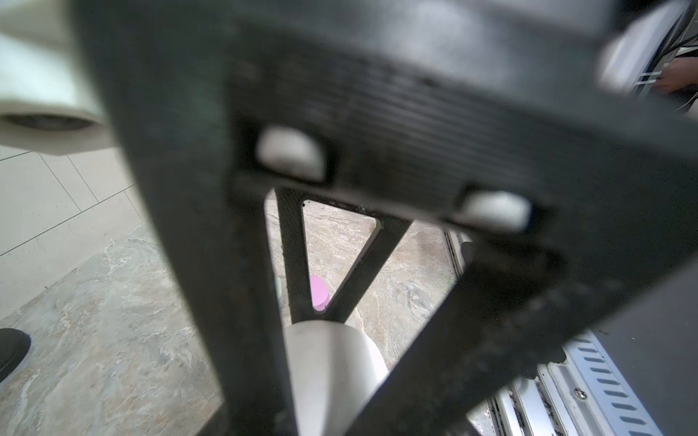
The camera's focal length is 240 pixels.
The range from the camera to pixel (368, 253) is 0.11 m.
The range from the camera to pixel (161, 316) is 0.37 m.
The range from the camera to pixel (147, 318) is 0.38 m.
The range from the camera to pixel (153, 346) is 0.34 m.
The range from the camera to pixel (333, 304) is 0.11 m.
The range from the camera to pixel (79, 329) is 0.37 m.
